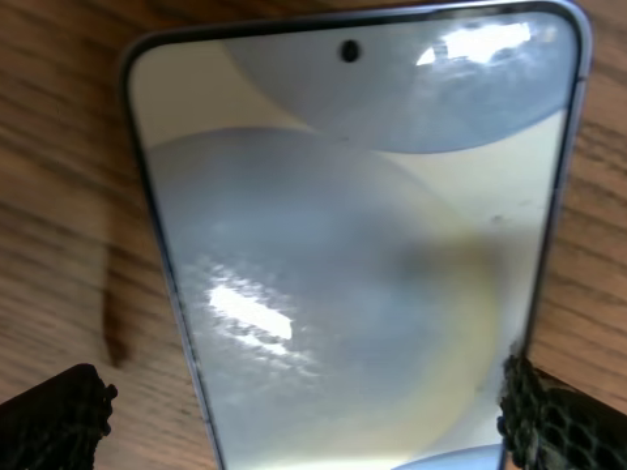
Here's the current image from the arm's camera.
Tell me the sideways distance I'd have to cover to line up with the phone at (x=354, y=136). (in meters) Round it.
Right: 0.01 metres.
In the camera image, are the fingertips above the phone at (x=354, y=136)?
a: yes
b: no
b
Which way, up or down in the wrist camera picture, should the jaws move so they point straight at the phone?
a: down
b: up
b
